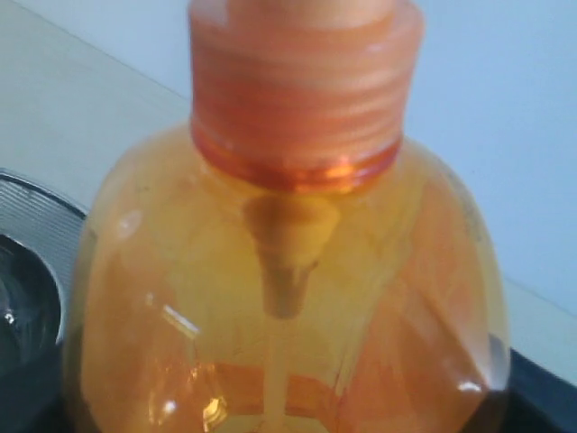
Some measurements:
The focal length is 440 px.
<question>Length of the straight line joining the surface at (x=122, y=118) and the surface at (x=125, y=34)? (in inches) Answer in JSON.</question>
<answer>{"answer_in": 5.2}</answer>
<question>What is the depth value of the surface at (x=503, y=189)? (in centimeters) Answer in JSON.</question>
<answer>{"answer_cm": 50.3}</answer>
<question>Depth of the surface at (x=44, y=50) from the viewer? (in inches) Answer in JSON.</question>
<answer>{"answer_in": 24.0}</answer>
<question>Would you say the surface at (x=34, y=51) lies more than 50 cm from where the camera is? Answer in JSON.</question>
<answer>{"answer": true}</answer>
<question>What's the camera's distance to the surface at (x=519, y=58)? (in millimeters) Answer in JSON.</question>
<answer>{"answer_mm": 450}</answer>
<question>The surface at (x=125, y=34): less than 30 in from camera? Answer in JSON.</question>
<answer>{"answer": true}</answer>
